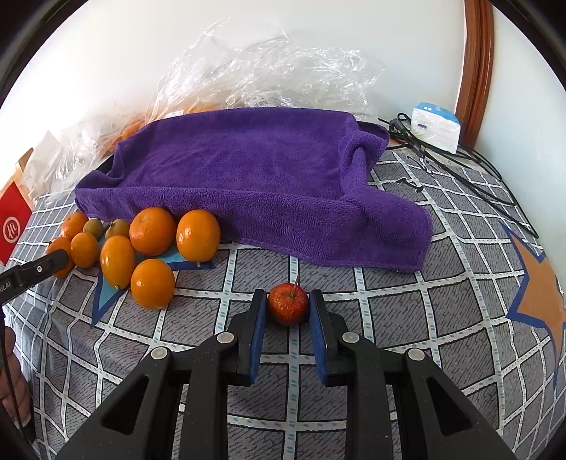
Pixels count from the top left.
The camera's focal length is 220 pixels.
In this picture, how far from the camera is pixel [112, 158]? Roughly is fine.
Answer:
9 in
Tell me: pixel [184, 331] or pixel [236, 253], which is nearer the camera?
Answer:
Pixel [184, 331]
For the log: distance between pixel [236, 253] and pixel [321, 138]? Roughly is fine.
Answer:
7 in
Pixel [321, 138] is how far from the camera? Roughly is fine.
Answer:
10 in
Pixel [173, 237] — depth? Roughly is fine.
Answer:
6 in
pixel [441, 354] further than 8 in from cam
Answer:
Nope
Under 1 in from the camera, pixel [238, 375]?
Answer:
Nope
